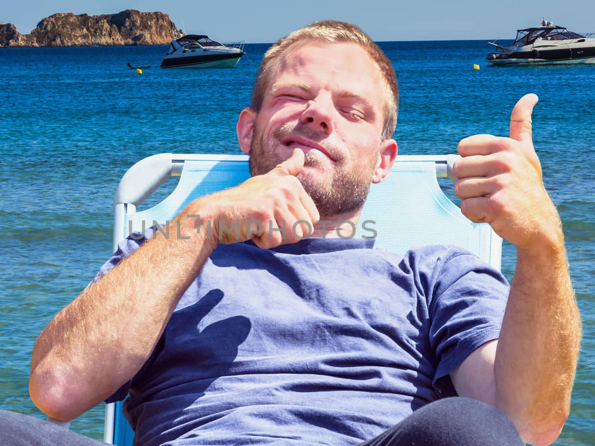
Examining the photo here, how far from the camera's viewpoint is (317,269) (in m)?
2.37

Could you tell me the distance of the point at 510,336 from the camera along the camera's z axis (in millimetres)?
1879

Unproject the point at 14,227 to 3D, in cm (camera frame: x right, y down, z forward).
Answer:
(-313, 5, 913)

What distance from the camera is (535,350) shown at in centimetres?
184

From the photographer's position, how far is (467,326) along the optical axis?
2143 millimetres

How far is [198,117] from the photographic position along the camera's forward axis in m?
26.5

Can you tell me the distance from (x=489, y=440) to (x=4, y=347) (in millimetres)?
4615

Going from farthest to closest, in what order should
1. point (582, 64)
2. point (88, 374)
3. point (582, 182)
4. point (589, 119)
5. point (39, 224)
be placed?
point (582, 64)
point (589, 119)
point (582, 182)
point (39, 224)
point (88, 374)

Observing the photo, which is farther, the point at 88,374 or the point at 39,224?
the point at 39,224

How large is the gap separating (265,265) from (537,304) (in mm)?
825

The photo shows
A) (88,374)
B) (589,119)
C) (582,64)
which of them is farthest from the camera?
(582,64)

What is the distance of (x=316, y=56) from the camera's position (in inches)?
105

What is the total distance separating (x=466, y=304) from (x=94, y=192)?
9.92 m

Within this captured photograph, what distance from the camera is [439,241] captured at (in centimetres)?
317

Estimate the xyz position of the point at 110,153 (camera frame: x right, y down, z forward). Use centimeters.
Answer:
(-372, -139, 1653)

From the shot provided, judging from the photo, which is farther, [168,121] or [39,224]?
[168,121]

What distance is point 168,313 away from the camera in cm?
204

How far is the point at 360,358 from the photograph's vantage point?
2.15 meters

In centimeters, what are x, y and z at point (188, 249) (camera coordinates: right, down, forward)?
(-27, 7, 206)

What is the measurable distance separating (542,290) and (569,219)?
773 centimetres

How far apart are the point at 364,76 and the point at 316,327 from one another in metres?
0.88

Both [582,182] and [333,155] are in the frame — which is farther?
[582,182]

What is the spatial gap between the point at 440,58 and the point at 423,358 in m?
79.7
